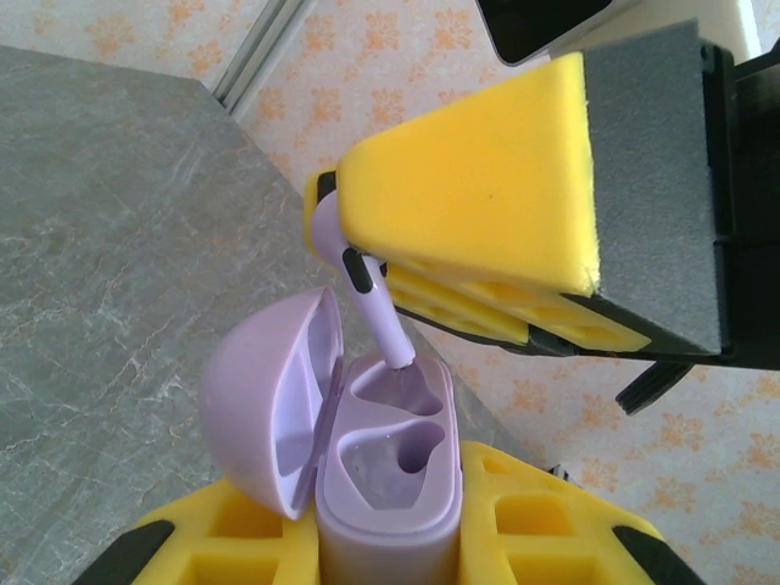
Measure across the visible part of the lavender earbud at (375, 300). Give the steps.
True span ~ 3.2 cm
Edge pixels: (316, 205), (413, 361)
Span in the image = sqrt((413 - 316)**2 + (361 - 205)**2) = 184 px
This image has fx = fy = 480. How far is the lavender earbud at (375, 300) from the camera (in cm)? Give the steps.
Depth = focal length * true span / span in the image = 480 * 3.2 / 184 = 8.3 cm
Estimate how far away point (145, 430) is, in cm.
31.3
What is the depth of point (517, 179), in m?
0.068
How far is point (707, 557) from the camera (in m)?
0.631
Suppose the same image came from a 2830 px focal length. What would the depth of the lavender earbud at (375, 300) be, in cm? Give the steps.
Depth = focal length * true span / span in the image = 2830 * 3.2 / 184 = 49.2 cm
